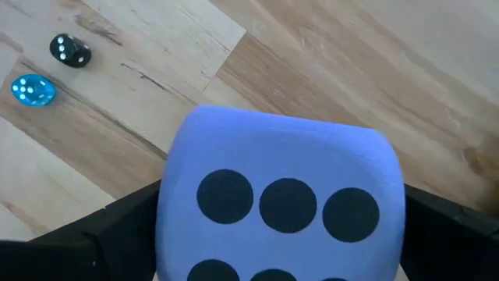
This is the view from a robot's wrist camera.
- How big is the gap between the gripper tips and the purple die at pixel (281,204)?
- My estimate: 0.041 m.
